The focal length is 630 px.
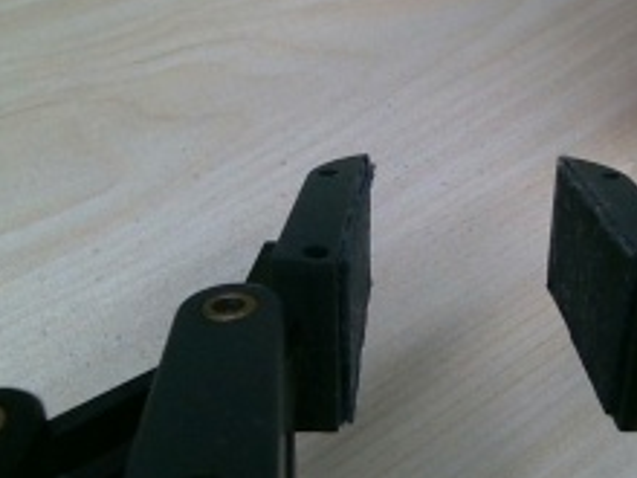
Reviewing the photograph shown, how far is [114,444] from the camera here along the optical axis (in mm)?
73

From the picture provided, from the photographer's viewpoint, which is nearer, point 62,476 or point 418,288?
point 62,476

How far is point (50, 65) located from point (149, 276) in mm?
60

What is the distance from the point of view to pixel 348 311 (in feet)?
0.271

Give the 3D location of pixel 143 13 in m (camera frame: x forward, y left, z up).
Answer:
(0.166, 0.044, 0.058)

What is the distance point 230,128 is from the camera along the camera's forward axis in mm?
153

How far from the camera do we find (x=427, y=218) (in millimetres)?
143

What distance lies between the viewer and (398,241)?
0.140 m

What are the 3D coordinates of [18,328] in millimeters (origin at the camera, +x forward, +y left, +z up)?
(133, 57, -17)

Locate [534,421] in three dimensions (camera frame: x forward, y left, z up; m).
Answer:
(0.123, -0.044, -0.037)

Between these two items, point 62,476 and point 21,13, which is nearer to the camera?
point 62,476

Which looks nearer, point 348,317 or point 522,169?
point 348,317

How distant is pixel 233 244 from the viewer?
5.53 inches

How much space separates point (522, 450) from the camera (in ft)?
0.395

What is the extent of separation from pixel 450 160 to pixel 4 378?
4.05 inches

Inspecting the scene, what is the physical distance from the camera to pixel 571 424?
122mm

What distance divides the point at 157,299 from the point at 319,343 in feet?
0.205

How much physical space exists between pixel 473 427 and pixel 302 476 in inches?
1.34

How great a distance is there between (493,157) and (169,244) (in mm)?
78

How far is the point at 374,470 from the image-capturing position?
0.391 ft

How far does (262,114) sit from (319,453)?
79mm

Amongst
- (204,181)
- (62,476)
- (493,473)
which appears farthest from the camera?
(204,181)

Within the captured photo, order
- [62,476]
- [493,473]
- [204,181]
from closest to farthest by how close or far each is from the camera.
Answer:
[62,476]
[493,473]
[204,181]
